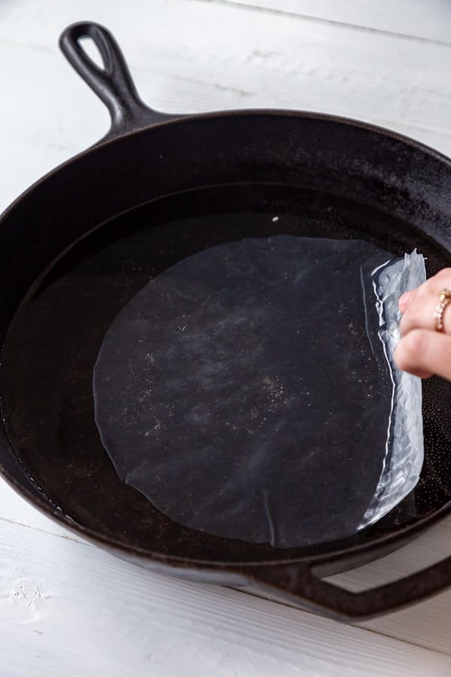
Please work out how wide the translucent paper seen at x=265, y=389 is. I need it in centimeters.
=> 21.1 cm
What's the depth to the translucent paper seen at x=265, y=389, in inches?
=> 28.9 in
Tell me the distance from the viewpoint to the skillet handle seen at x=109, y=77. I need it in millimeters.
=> 801 mm
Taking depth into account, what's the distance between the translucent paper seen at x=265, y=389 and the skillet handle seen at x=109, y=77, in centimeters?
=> 25.4 cm
